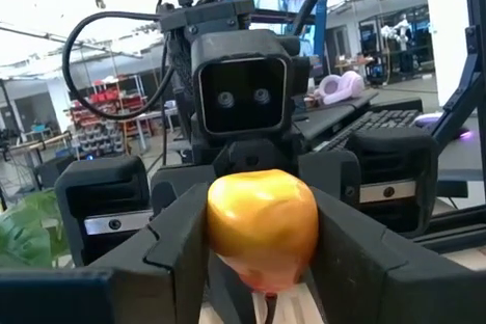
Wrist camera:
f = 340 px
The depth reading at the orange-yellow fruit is 8.4 centimeters.
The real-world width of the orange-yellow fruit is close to 2.8 centimeters.
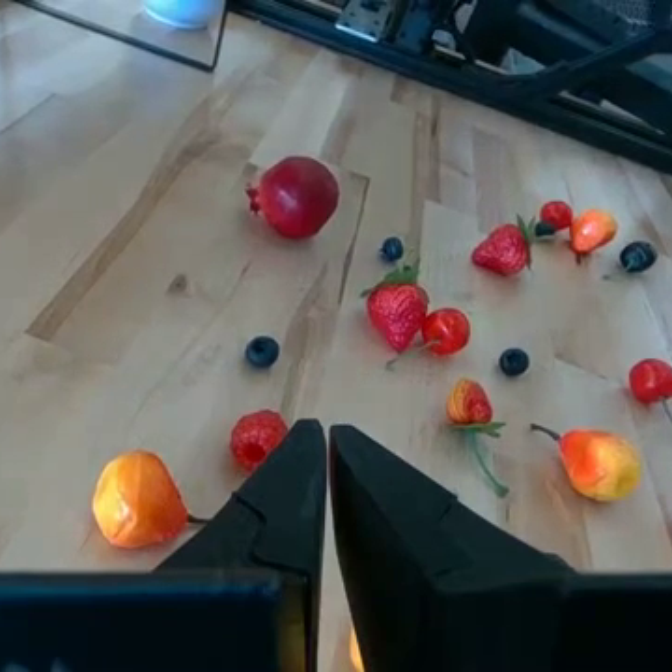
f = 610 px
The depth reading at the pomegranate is 36.1 centimeters.
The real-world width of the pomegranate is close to 4.9 centimeters.
